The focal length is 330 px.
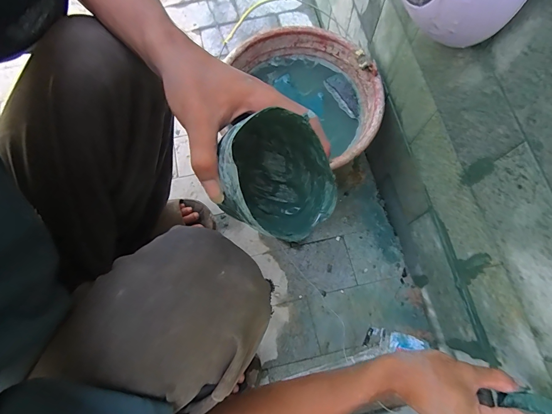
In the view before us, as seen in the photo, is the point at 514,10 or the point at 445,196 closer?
the point at 514,10

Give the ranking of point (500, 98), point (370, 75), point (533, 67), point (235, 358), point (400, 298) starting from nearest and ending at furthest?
point (235, 358)
point (533, 67)
point (500, 98)
point (370, 75)
point (400, 298)

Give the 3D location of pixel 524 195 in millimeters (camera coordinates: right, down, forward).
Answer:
(233, -11, 306)

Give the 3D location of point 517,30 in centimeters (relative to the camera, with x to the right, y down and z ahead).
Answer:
(20.5, -15.0, 27.6)

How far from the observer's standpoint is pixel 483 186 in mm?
361

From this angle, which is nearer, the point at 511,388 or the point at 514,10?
the point at 514,10

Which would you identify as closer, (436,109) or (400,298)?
(436,109)

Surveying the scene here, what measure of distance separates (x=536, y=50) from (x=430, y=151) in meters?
0.194

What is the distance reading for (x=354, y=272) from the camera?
24.44 inches

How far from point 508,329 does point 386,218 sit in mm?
308

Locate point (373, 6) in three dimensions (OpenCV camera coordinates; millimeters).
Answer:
(157, -322, 522)

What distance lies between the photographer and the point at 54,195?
34.6 cm

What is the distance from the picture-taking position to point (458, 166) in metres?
0.398

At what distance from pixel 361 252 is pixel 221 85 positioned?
1.572 ft

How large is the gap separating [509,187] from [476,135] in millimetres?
68

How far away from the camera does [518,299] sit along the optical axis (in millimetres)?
345

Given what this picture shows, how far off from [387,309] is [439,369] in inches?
10.94

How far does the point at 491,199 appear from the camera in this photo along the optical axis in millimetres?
351

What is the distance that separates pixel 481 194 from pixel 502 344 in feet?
0.611

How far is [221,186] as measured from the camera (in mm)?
237

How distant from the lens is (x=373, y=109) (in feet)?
1.729

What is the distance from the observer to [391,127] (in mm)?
562

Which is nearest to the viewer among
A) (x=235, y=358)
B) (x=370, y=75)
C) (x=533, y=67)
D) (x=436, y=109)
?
(x=235, y=358)
